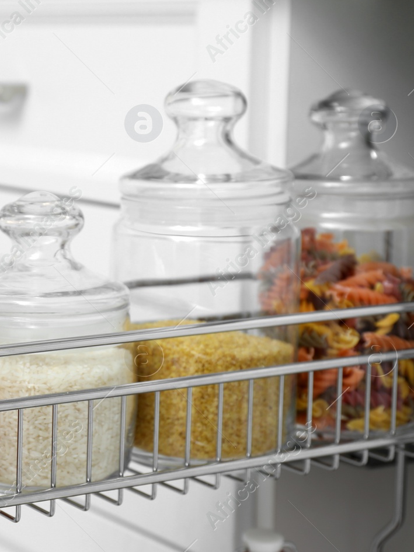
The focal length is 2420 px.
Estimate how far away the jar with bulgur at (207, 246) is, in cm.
157.8
